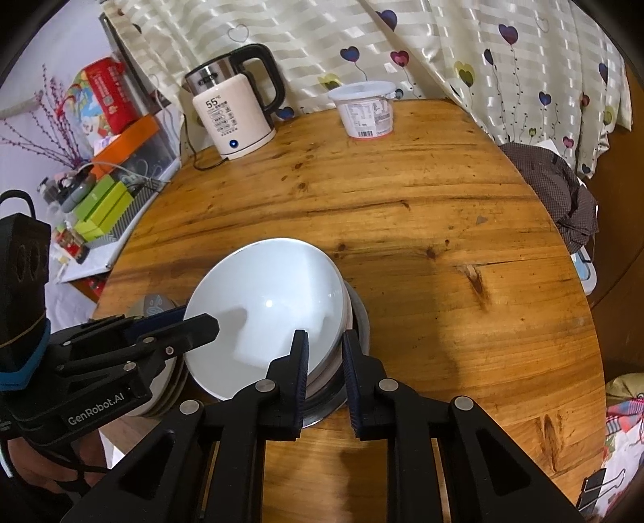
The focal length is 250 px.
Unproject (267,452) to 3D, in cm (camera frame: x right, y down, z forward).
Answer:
(-4.3, 14.2, 15.5)

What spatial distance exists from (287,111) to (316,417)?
655mm

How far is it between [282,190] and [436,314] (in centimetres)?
27.0

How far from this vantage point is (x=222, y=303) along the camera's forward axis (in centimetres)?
17.2

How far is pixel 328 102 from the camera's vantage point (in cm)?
52.0

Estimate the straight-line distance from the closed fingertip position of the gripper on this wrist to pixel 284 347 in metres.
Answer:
0.045

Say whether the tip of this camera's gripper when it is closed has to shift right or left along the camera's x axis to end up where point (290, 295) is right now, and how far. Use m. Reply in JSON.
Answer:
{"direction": "left", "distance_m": 0.023}

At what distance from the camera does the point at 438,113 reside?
0.396 meters

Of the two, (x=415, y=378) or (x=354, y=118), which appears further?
(x=354, y=118)

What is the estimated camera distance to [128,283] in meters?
0.348

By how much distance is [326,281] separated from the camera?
15.3cm

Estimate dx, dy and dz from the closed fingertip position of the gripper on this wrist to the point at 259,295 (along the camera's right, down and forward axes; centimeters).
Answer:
(-4.7, -2.0, 5.0)

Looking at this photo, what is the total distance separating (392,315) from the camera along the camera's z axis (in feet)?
0.643

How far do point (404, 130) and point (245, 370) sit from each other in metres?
0.435

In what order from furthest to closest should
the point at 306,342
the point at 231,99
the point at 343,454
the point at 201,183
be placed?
the point at 201,183 > the point at 231,99 > the point at 343,454 > the point at 306,342

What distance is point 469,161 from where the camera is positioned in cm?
28.1

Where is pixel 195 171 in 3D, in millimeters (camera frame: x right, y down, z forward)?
(-320, -257, 531)

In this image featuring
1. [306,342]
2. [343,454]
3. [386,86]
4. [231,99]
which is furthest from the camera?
[231,99]

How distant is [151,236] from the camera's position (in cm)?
41.0

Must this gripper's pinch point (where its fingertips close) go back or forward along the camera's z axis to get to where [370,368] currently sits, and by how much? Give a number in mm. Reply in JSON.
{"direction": "back", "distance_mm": 40}

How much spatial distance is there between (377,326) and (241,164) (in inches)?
16.84

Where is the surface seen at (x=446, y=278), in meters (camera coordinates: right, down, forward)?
(0.111, 0.005, 0.199)

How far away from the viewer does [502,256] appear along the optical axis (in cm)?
19.1

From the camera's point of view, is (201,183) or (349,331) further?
(201,183)

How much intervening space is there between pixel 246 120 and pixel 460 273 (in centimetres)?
48.4

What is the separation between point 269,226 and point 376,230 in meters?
0.135
